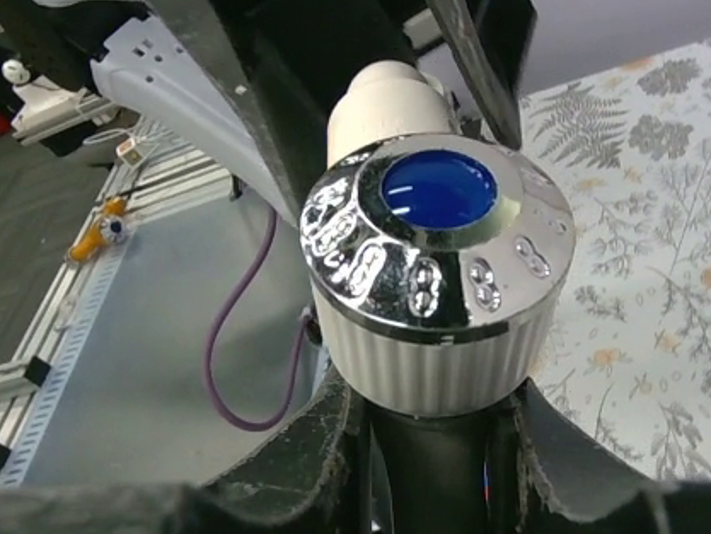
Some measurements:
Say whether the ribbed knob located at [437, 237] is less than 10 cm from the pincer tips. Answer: yes
